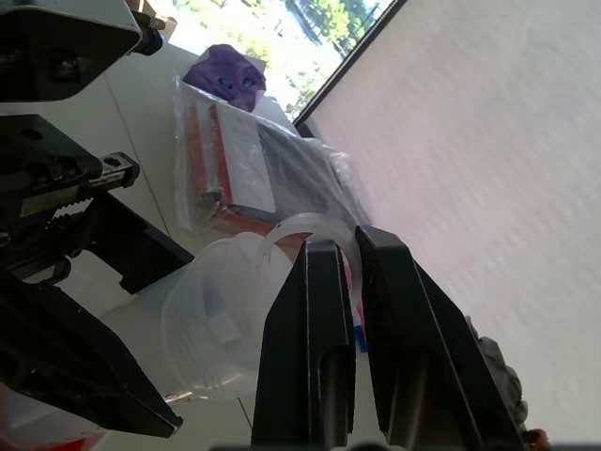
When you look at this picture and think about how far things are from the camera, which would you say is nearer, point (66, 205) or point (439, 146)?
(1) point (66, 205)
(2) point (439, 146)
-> (1) point (66, 205)
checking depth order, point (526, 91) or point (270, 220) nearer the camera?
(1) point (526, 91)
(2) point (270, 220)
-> (2) point (270, 220)
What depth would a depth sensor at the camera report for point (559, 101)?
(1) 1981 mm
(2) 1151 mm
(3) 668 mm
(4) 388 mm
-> (3) 668 mm
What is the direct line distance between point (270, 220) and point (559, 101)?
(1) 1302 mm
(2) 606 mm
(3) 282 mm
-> (2) 606 mm
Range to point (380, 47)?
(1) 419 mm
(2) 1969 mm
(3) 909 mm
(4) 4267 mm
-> (3) 909 mm
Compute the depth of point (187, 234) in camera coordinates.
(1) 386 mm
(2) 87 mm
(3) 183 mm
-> (1) 386 mm
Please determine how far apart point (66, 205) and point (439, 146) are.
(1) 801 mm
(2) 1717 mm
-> (1) 801 mm
